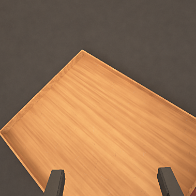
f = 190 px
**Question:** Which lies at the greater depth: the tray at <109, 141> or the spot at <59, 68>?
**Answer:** spot at <59, 68>

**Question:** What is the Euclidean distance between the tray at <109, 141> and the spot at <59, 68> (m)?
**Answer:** 0.185

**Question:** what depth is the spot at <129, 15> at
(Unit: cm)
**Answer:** 41.3

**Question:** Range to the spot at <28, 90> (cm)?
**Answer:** 38.9

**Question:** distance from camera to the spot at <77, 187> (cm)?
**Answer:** 27.8

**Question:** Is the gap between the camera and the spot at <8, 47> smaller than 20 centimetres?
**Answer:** Nope

